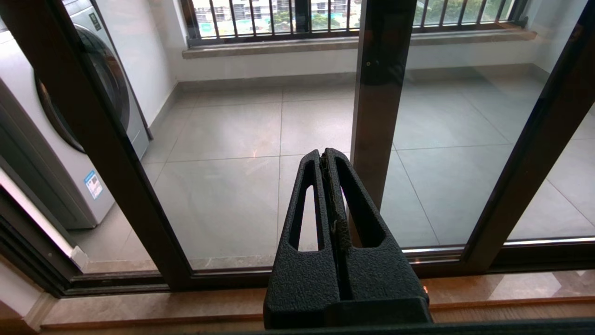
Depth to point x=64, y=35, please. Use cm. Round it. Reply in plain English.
Relative to the camera, point x=64, y=35 sits at a depth of 42 cm.
